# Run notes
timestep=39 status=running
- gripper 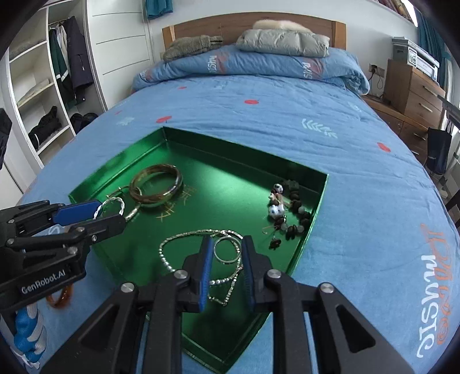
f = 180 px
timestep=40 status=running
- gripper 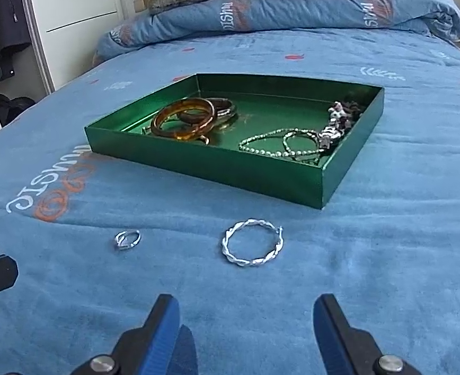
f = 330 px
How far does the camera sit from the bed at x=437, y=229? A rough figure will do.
7 inches
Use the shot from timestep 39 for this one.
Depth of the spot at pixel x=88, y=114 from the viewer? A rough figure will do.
42 inches
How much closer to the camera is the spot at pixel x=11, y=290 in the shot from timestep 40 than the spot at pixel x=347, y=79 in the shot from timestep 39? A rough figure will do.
19 inches
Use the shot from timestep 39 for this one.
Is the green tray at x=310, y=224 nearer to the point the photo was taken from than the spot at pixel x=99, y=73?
yes
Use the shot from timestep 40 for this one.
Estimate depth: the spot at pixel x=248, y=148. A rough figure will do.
13 inches
